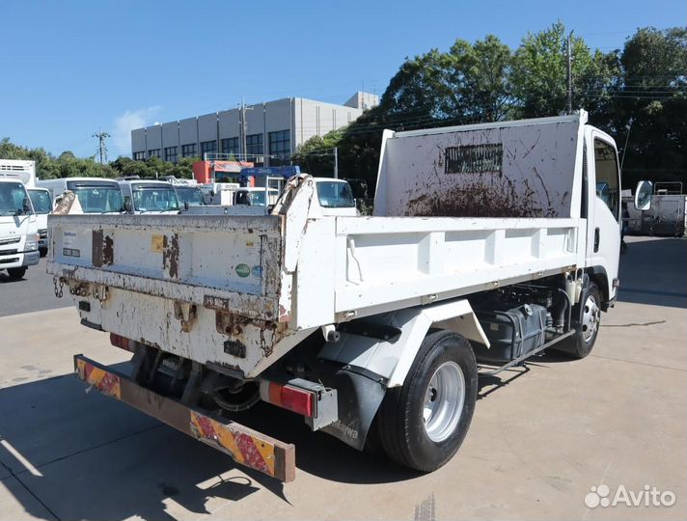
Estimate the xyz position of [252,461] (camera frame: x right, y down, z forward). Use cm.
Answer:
(-49, 107, 298)

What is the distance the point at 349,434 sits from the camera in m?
3.33

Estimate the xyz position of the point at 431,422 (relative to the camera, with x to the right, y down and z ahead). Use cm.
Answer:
(63, 115, 400)

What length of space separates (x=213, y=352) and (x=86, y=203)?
15765 millimetres

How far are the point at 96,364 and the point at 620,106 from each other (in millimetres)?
38523

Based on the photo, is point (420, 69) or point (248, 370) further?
point (420, 69)

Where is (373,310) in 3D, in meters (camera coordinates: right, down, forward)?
(0.17, 0.28, 3.19)

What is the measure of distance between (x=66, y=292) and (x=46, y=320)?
4317 millimetres

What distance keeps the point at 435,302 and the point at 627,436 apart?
6.67ft

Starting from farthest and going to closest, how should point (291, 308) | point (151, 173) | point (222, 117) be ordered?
point (222, 117)
point (151, 173)
point (291, 308)

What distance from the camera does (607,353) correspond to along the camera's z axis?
22.6ft

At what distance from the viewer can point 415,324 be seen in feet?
11.4

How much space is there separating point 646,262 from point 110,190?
16.8 metres

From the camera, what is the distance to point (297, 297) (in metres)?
2.69

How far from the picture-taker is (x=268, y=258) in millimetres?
2689

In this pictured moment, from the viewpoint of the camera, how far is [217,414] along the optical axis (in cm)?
329

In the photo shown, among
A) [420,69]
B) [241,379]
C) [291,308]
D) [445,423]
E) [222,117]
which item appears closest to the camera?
[291,308]

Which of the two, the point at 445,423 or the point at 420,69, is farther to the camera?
the point at 420,69

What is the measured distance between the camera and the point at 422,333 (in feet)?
11.5

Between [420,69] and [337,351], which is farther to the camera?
[420,69]

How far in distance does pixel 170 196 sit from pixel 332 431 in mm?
16752

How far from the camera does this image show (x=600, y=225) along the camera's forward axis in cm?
637

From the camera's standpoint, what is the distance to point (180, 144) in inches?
3078
